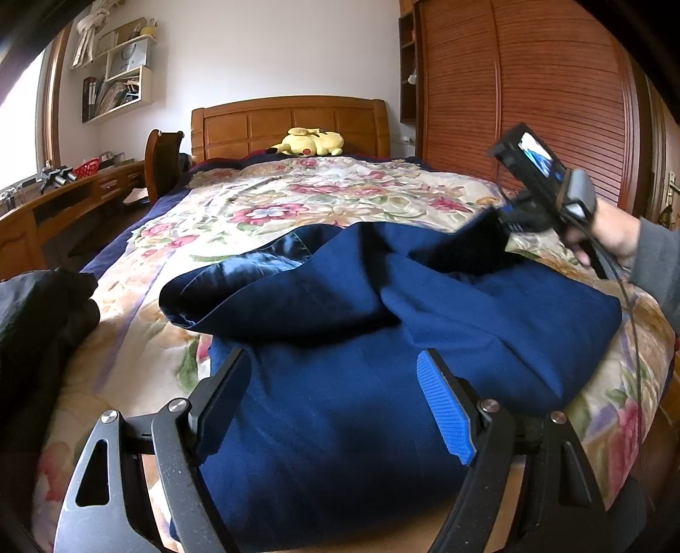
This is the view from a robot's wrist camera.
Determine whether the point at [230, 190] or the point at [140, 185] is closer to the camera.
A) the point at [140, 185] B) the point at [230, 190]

B

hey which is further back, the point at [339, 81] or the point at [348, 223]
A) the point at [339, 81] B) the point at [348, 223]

A

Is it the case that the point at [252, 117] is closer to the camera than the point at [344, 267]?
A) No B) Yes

A

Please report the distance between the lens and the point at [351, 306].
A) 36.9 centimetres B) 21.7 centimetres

B

